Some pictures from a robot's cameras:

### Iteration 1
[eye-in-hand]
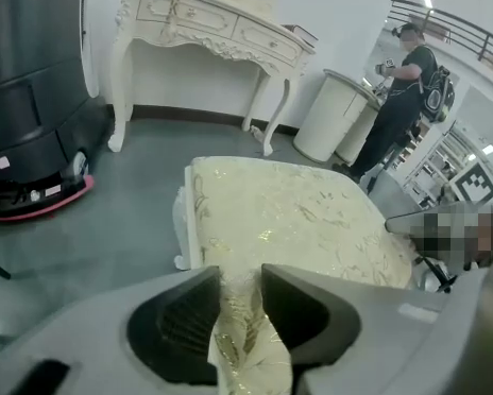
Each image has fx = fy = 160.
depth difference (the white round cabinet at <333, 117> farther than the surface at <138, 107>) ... 26.8 centimetres.
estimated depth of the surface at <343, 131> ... 123.2 centimetres.
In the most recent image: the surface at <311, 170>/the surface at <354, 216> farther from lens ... The surface at <311, 170>.

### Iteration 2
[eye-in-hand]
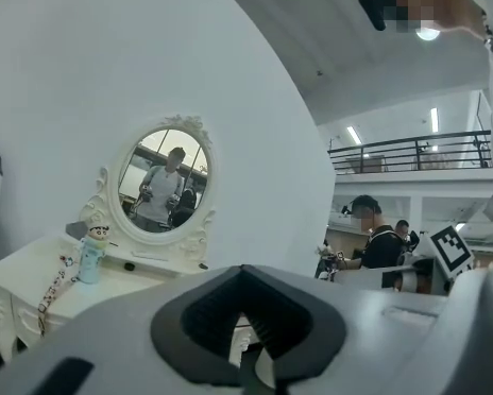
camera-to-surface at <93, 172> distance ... 54.8 centimetres.
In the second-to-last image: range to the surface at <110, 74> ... 41.6 centimetres.
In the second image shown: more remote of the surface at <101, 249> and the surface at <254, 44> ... The surface at <254, 44>.
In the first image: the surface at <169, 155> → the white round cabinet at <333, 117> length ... 126.7 centimetres.
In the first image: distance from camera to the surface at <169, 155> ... 79.1 centimetres.
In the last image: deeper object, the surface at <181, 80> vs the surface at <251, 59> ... The surface at <251, 59>.
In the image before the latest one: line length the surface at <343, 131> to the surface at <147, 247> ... 158.0 centimetres.
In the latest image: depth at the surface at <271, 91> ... 118.1 centimetres.
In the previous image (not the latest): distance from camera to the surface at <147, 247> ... 45.2 centimetres.
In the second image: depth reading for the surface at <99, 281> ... 42.7 centimetres.
